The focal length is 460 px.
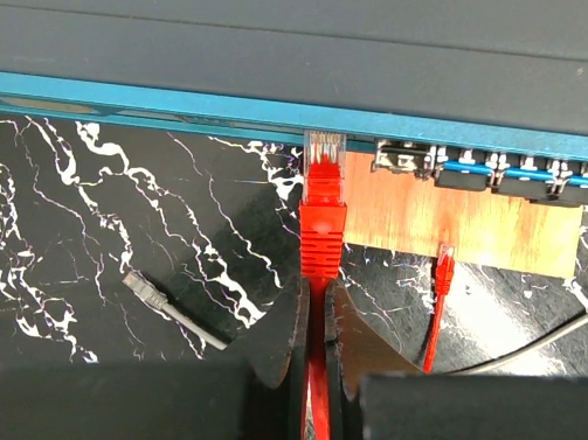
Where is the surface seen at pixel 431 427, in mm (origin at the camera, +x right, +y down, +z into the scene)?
(11, 17, 35)

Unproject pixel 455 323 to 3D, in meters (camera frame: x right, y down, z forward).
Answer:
(0.139, 0.090, 0.381)

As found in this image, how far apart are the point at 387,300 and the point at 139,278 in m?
0.222

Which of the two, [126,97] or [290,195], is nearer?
[126,97]

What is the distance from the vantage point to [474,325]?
0.379 m

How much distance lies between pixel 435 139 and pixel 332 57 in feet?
0.094

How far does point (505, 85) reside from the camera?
0.094m

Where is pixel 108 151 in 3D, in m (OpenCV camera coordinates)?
(-0.175, -0.065, 0.445)

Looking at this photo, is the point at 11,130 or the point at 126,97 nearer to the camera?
the point at 126,97

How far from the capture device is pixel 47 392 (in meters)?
0.038

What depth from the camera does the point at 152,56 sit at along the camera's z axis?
0.105 m

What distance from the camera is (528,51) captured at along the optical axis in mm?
94

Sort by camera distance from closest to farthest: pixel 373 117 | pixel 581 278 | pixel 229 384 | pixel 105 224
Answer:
pixel 229 384, pixel 373 117, pixel 581 278, pixel 105 224

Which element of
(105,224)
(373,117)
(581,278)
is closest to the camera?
(373,117)

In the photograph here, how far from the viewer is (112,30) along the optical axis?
0.348ft

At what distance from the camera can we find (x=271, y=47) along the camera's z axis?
0.101 meters

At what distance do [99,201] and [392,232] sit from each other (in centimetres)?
27.4

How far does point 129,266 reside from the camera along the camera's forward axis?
1.421 ft

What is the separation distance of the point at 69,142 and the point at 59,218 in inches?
2.90

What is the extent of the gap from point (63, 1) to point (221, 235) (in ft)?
1.047

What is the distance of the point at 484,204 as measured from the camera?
1.221 feet

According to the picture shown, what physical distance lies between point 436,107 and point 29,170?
46.0 cm

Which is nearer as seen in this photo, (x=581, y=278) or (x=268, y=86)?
(x=268, y=86)
